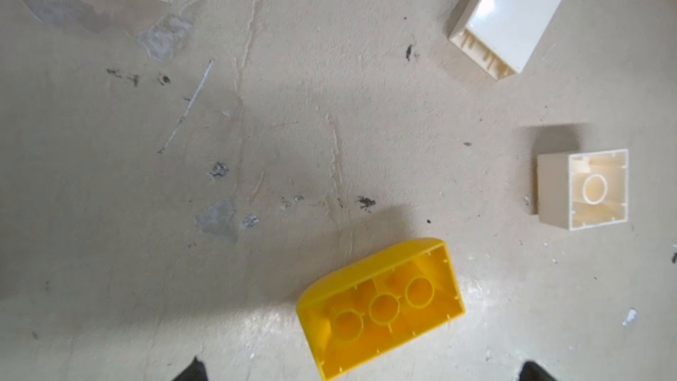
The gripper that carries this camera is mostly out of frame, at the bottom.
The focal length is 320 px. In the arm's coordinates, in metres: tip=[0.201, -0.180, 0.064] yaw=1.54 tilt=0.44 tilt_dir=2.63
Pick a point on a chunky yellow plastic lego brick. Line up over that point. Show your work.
Chunky yellow plastic lego brick: at (391, 296)
Spot straight below the gripper: (341, 323)
Error right in the picture ~ 0.021 m
Error up in the picture ~ 0.009 m
Picture right, in the arm's axes = (cos(yaw), sin(yaw)) = (cos(1.54), sin(1.54)) = (0.031, 1.000)
Picture up, in the arm's axes = (-sin(yaw), cos(yaw)) = (-1.000, 0.031)
Move = error right * picture right + error up * picture up = 0.021 * (0.031, 1.000) + 0.009 * (-1.000, 0.031) = (-0.008, 0.021) m
New position = tip + move = (0.201, -0.180) + (-0.008, 0.021) = (0.193, -0.159) m
Length of the move = sqrt((-0.008)**2 + 0.021**2) = 0.022 m
Lined up before the move (within 0.02 m)? 0.022 >= 0.02, so no
